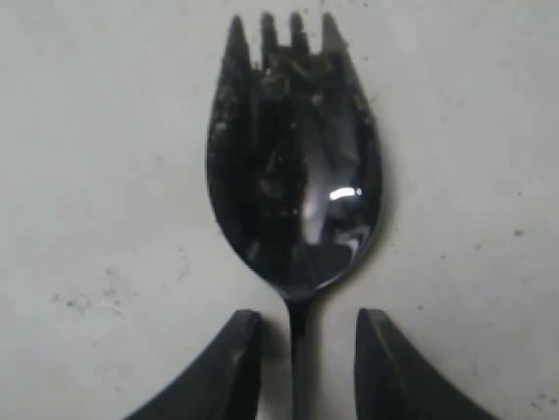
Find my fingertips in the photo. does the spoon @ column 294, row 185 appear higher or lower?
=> higher
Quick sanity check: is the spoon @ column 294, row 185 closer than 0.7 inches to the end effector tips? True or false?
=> false
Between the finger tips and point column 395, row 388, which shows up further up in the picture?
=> the finger tips
